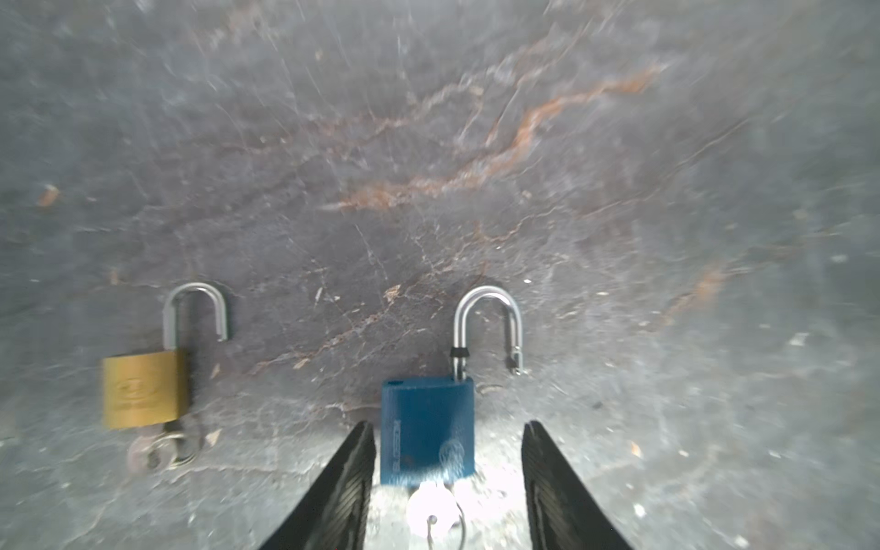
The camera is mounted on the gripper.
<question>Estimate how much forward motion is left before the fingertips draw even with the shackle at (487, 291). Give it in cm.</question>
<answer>Roughly 5.6 cm.</answer>
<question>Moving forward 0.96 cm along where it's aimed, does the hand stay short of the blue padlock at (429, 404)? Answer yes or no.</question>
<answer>Yes</answer>
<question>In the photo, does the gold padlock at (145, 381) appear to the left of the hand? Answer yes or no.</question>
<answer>Yes</answer>
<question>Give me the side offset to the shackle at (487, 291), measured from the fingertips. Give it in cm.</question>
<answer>Roughly 2.0 cm right for the shackle at (487, 291).</answer>
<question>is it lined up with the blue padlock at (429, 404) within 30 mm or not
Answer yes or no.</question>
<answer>Yes</answer>
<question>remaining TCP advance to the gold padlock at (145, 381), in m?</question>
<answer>About 0.024 m, forward only.</answer>
